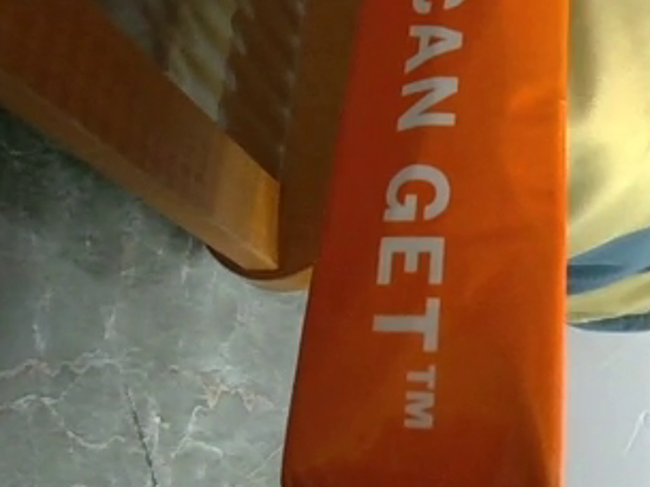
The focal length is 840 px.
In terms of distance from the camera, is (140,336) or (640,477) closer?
(140,336)

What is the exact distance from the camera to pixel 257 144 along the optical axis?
203 millimetres

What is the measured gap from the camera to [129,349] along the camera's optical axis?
7.33 inches

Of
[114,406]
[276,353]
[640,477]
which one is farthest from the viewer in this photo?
[640,477]

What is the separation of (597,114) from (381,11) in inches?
7.36

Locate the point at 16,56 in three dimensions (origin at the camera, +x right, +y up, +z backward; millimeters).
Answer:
(-42, 25, -126)

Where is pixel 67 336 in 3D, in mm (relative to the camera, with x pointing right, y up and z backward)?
(-49, -18, -166)

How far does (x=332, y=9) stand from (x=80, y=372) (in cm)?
10.6

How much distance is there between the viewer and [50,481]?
0.524 feet

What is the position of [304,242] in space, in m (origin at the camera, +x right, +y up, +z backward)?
(-0.004, 0.000, -0.199)

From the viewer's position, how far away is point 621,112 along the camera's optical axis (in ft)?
0.848

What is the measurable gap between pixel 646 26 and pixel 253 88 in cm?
12.2

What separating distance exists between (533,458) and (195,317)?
15.9cm

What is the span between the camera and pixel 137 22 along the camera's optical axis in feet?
0.583

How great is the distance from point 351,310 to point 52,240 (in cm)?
10.6

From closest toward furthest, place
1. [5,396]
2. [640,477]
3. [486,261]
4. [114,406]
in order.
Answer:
[486,261]
[5,396]
[114,406]
[640,477]

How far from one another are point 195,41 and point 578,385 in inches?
27.99

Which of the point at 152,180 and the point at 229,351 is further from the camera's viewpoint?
the point at 229,351

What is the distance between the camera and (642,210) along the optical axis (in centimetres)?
32.0

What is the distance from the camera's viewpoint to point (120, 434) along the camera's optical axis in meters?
0.181

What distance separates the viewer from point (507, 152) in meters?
0.075

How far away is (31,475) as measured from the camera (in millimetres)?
155

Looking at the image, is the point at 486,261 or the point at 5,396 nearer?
the point at 486,261
